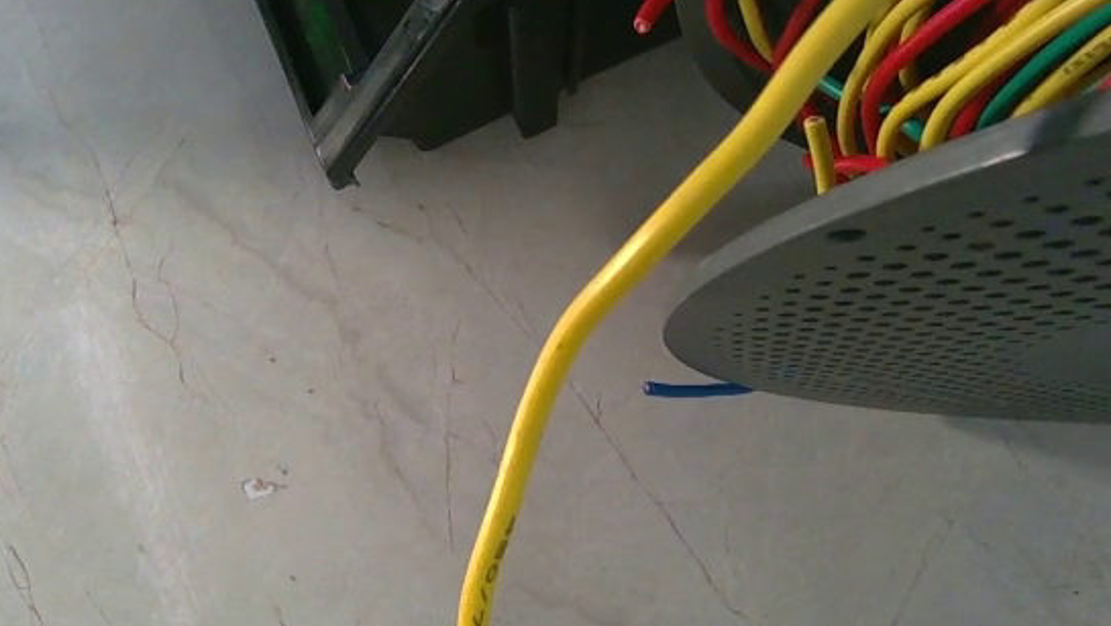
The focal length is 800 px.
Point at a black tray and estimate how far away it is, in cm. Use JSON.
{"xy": [427, 13], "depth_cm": 15.3}
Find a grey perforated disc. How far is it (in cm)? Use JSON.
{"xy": [953, 282], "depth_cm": 8.9}
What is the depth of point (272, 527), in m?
0.214
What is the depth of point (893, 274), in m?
0.088
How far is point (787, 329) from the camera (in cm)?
11.5
